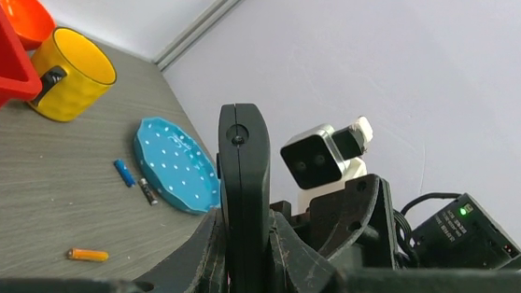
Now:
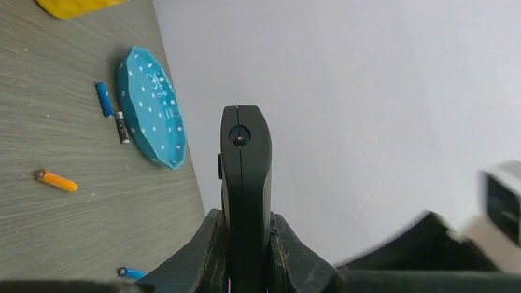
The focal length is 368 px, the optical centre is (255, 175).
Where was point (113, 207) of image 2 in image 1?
[152, 264]
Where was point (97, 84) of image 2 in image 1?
[115, 162]
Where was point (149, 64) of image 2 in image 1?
[166, 128]
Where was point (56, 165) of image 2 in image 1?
[86, 242]
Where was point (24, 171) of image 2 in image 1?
[56, 254]
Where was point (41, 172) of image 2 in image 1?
[70, 251]
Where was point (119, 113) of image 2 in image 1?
[142, 180]
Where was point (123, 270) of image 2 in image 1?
out of view
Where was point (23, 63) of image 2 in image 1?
[41, 168]
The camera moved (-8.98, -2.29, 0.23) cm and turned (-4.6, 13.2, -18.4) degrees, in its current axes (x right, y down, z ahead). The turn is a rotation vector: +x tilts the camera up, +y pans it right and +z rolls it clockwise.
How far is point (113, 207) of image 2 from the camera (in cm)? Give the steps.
Same point in image 1: (152, 264)
Lens distortion: small
Without the rotation = (152, 264) rotated by (4.6, -13.2, 18.4) degrees = (35, 187)
Shift in x = 35 − 113 = -78 px
Pixels from centre = 35 − 255 = -220 px
Depth = (focal length × move right − pixels from centre × move ahead) ÷ shift = (368 × (-8.98) − (-220) × 0.23) ÷ (-78) = (-3304.64 − (-50.6)) ÷ (-78) = -3254.04 ÷ (-78) = 41.7 cm
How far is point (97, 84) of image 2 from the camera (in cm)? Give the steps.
Same point in image 1: (115, 162)
Lens distortion: small
Without the rotation = (115, 162) rotated by (4.6, -13.2, 18.4) degrees = (24, 65)
Shift in x = 24 − 97 = -73 px
Pixels from centre = 24 − 255 = -231 px
Depth = (focal length × move right − pixels from centre × move ahead) ÷ shift = (368 × (-8.98) − (-231) × 0.23) ÷ (-73) = (-3304.64 − (-53.13)) ÷ (-73) = -3251.51 ÷ (-73) = 44.5 cm
